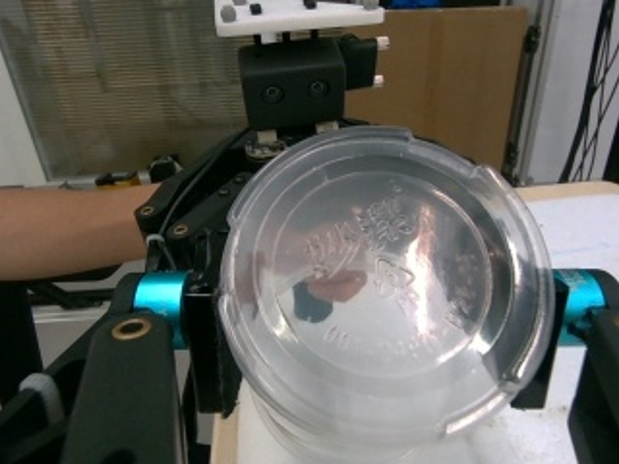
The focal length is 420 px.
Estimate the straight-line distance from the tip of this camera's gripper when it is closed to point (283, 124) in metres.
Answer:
0.096

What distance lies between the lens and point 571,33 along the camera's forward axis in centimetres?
181.7

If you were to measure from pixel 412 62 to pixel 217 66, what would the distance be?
4.515ft

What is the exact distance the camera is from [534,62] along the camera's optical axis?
76.23 inches

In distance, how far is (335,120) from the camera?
0.624ft

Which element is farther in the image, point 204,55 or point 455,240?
point 204,55

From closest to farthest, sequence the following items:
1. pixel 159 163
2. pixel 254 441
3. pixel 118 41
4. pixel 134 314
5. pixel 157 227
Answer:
pixel 134 314 < pixel 157 227 < pixel 254 441 < pixel 118 41 < pixel 159 163

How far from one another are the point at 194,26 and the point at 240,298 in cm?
274.4

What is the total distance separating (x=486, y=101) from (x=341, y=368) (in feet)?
6.342

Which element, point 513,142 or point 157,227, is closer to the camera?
point 157,227

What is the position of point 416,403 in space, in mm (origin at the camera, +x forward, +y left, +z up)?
(79, -20, -32)

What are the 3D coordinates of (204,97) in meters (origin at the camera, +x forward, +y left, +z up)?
(2.665, 0.668, 0.853)

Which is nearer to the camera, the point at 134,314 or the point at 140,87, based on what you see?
the point at 134,314

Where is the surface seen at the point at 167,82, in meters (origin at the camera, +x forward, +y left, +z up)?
(2.593, 0.878, 0.927)

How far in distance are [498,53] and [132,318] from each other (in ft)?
6.382

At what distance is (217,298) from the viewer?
85mm

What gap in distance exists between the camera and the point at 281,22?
0.158m

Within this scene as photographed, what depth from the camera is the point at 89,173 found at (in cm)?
278.5

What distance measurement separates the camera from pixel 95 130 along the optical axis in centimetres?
266.6

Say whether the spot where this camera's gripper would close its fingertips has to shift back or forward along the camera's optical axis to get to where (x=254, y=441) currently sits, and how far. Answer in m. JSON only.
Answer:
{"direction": "forward", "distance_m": 0.152}

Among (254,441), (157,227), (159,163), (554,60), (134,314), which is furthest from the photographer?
(159,163)

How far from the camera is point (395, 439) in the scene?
7.6 cm

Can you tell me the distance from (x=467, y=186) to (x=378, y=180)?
1.9 cm

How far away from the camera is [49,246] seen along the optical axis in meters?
0.345

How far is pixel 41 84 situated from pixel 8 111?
24.3 cm

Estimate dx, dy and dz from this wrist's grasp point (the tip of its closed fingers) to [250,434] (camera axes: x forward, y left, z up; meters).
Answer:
(0.158, 0.047, -0.124)

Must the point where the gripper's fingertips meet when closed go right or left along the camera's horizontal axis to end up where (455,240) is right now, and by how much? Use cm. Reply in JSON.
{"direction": "right", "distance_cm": 2.1}
